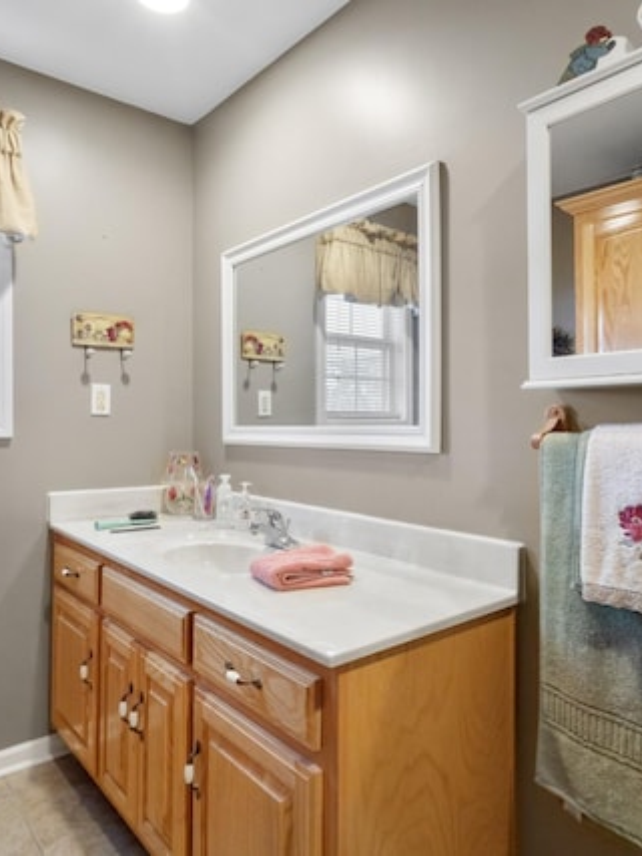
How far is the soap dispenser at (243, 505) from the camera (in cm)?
212.5
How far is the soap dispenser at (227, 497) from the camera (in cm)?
218.9
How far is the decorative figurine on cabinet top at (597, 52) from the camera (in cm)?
116.0
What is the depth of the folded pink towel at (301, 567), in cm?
141.8
